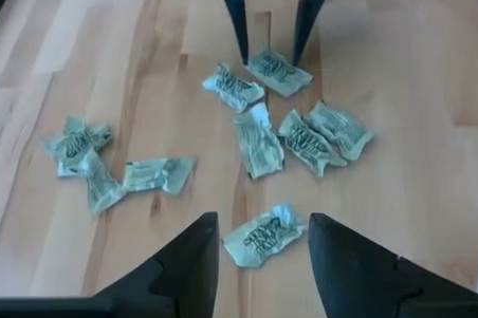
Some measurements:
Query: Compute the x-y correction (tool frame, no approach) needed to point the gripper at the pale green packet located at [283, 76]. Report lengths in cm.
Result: right 3.1 cm, up 3.0 cm
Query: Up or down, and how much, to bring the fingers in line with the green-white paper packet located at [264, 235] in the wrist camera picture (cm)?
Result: down 6.3 cm
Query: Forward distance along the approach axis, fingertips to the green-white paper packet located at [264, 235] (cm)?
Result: around 10.0 cm
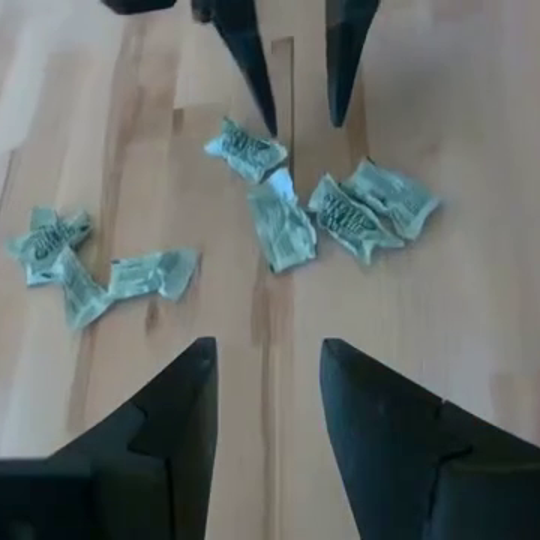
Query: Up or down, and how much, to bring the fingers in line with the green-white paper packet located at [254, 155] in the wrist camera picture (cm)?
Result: up 2.3 cm
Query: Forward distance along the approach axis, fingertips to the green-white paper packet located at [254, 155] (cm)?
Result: around 20.7 cm
